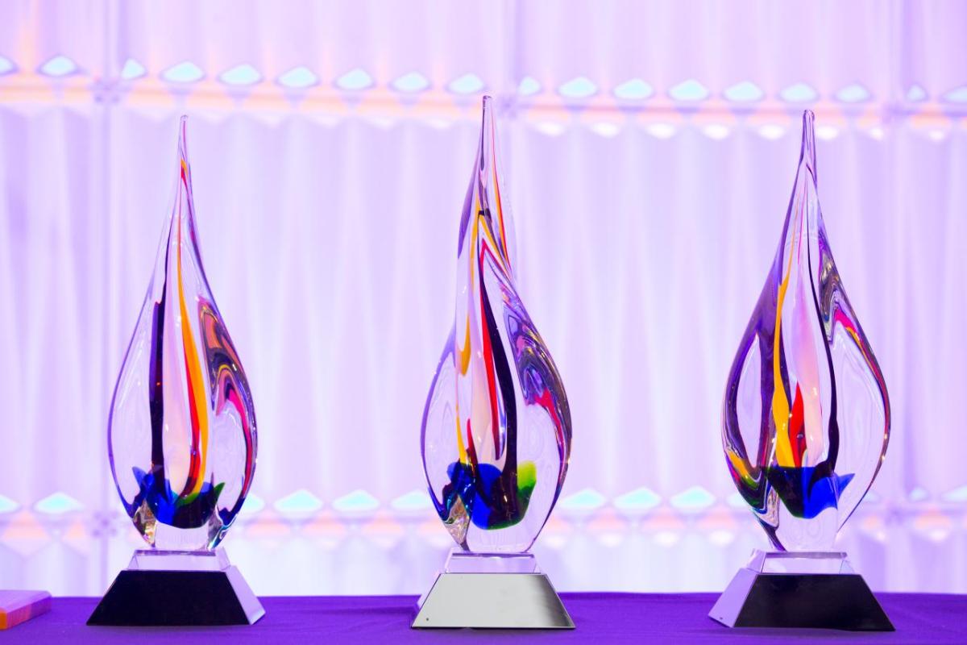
- larger physical object the black pedestal base at (799, 601) or the clear glass base at (798, 562): black pedestal base
- the glass award sculpture at (494, 430) longest visible dimension (millimeters): 370
- width (the glass award sculpture at (494, 430)) (millimeters): 100
